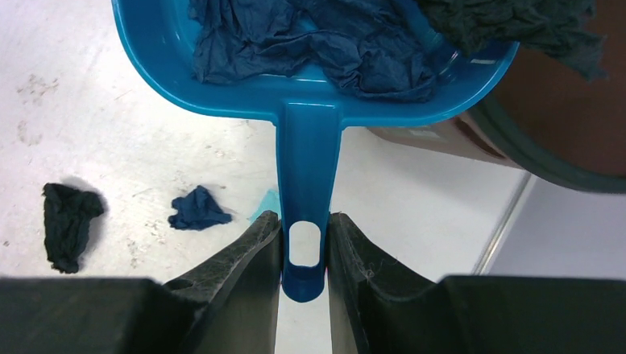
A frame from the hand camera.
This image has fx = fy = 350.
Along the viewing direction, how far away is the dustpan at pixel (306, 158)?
116 millimeters.
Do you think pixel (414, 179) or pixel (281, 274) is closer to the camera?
Pixel (281, 274).
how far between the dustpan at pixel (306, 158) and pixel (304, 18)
45 millimeters.
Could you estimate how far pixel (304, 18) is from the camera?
112 millimeters.
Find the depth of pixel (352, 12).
108 millimeters.
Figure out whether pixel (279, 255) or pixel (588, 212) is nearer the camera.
Pixel (279, 255).
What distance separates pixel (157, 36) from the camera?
110 millimeters.
